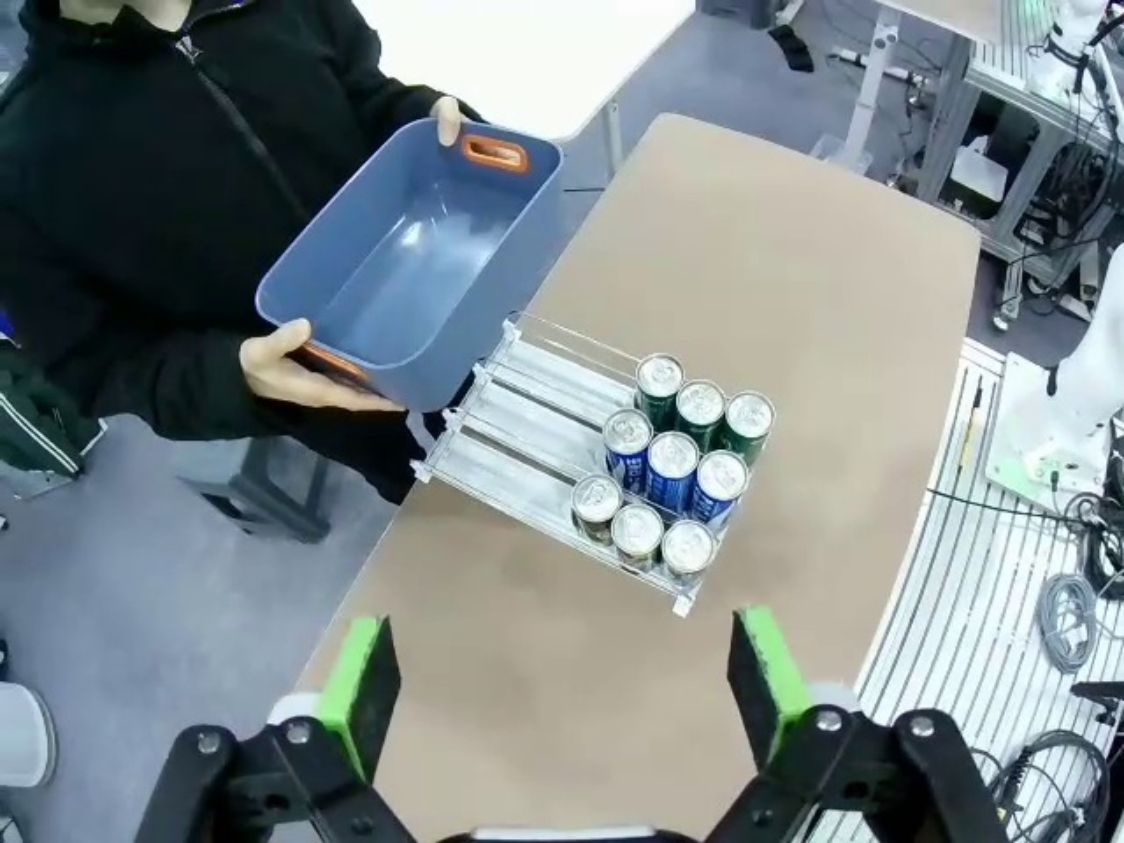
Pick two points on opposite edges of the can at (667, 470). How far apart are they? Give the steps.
Actual span ≈ 4.6 cm
Edges: (649, 467), (694, 476)
Span in pixels = √((694 - 649)² + (476 - 467)²) = 46 px
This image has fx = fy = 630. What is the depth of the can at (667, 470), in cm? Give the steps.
Distance = focal length × actual span / span in pixels = 630 × 4.6 / 46 = 63.0 cm
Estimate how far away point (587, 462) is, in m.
0.775
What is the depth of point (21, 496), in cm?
191.4
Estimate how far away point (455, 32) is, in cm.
122.6
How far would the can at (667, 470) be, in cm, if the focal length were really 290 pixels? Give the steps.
Distance = focal length × actual span / span in pixels = 290 × 4.6 / 46 = 29.0 cm
